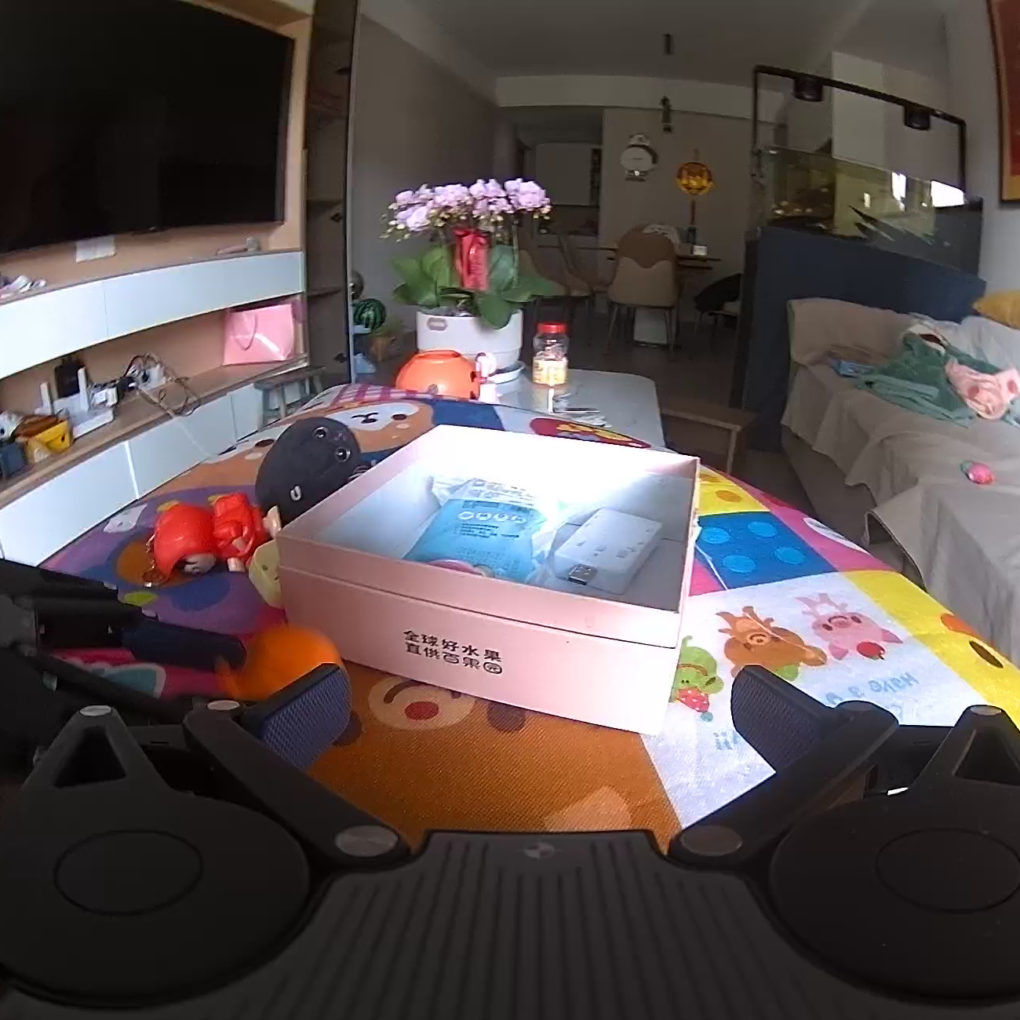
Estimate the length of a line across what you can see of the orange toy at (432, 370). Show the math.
Actual size ≈ 13.3 cm
Edges: (402, 366), (478, 378)
Size in pixels = √((478 − 402)² + (378 − 366)²) = 77 px
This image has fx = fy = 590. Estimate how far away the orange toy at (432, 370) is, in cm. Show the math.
Distance = focal length × actual size / size in pixels = 590 × 13.3 / 77 = 101.9 cm
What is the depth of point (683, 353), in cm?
395.1
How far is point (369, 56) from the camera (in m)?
2.595
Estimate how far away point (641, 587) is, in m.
0.330
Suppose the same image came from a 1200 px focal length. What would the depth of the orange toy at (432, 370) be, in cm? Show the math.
Distance = focal length × actual size / size in pixels = 1200 × 13.3 / 77 = 207.3 cm
